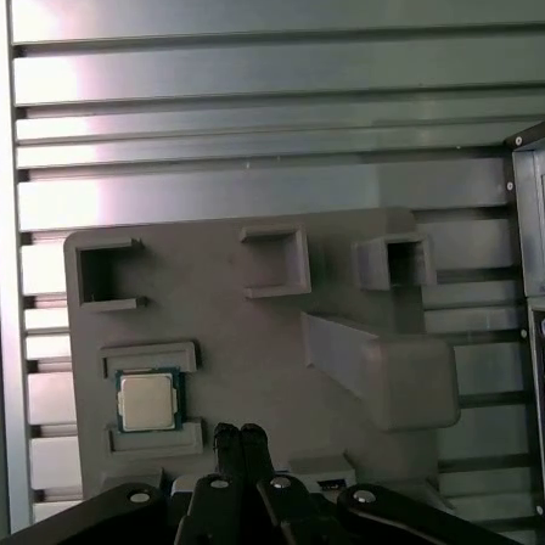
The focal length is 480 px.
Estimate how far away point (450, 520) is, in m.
0.095
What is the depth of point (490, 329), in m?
0.306
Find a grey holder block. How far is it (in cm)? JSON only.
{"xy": [400, 375], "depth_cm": 15.6}
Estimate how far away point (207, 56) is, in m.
0.308
